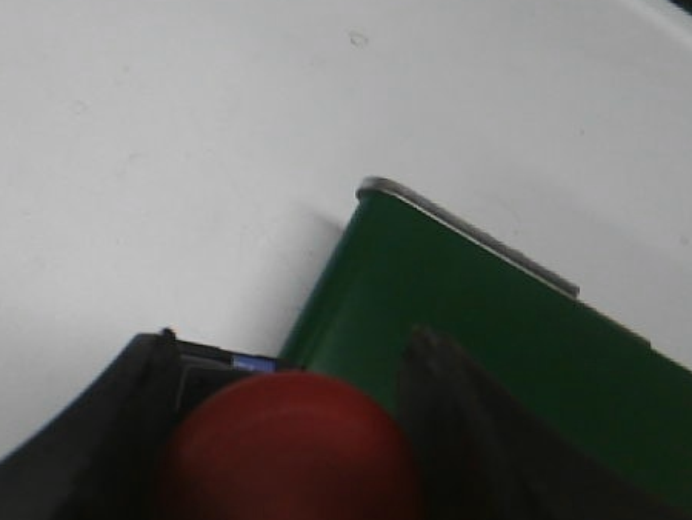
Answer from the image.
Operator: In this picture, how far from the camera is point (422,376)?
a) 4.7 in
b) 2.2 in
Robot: a) 4.7 in
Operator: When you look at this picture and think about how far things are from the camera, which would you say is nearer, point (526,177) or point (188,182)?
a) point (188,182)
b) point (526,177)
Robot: a) point (188,182)
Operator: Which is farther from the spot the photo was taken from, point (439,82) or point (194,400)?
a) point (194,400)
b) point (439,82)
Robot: b) point (439,82)
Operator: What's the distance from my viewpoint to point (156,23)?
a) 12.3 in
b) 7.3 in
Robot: a) 12.3 in
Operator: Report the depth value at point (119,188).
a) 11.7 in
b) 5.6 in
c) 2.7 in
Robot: a) 11.7 in
